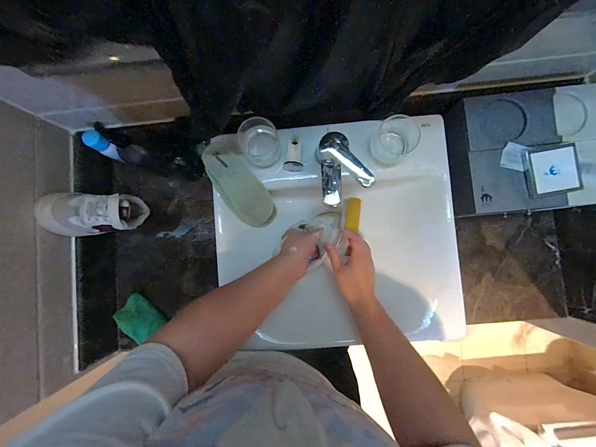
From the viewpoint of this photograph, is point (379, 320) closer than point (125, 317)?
Yes

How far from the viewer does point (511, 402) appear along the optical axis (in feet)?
4.274

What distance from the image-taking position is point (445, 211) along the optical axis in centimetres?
50.8

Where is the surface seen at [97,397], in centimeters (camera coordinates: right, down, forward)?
(-16.9, 14.6, 21.7)

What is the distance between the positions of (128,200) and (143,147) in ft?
0.422

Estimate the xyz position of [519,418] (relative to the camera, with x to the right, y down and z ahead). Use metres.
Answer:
(1.087, 0.959, 1.267)

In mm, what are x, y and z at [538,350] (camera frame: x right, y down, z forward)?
(1286, 677, 1381)

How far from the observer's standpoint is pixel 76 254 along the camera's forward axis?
55.6cm

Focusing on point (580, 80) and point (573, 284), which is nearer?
point (580, 80)

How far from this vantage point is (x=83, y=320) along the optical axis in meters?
0.559

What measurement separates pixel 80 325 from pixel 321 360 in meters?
0.539

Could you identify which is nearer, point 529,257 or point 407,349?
point 407,349

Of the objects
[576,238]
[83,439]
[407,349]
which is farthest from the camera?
[576,238]

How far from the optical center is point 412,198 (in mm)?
543

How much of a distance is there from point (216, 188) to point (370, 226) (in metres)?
0.344

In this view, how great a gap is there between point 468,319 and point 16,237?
0.964 metres

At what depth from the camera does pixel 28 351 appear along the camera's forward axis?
45.0 cm

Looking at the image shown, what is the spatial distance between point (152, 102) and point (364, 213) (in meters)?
0.521

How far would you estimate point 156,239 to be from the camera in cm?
66.7

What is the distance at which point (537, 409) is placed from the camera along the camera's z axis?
1.263 meters

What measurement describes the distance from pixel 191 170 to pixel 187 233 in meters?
0.160

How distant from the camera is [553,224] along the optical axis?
2.028ft

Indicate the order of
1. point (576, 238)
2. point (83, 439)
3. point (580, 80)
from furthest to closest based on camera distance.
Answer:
point (576, 238) → point (580, 80) → point (83, 439)
